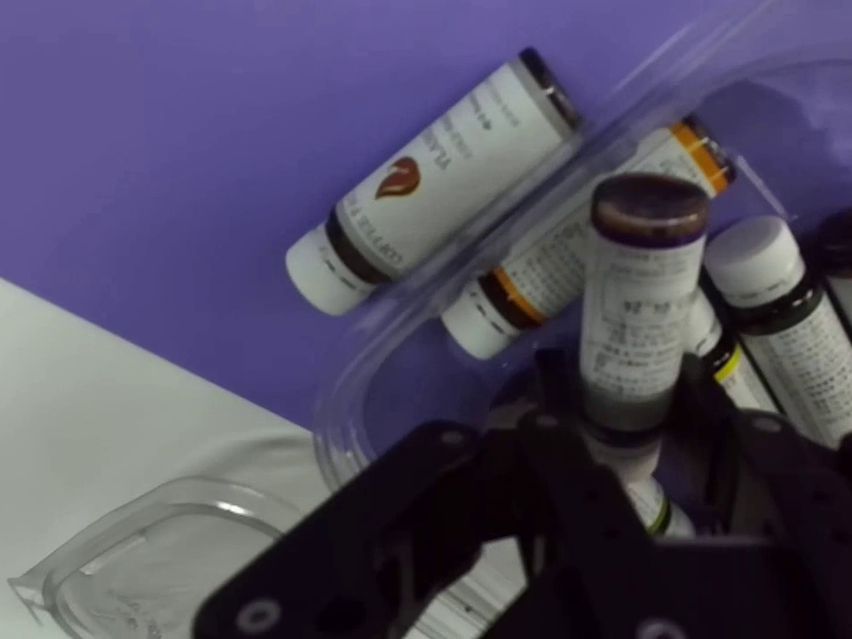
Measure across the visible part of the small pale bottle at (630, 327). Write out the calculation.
Physical size ~ 2.2 cm
Opposite edges: (582, 323), (683, 332)
Size in the image = sqrt((683 - 582)**2 + (332 - 323)**2) = 101 px
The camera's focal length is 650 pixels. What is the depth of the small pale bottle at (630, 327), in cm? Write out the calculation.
Depth = focal length * physical size / size in the image = 650 * 2.2 / 101 = 14.2 cm
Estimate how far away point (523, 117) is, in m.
0.14
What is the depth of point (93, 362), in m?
0.20
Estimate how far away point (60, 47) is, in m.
0.15
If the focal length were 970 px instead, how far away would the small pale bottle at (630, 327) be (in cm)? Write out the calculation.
Depth = focal length * physical size / size in the image = 970 * 2.2 / 101 = 21.1 cm
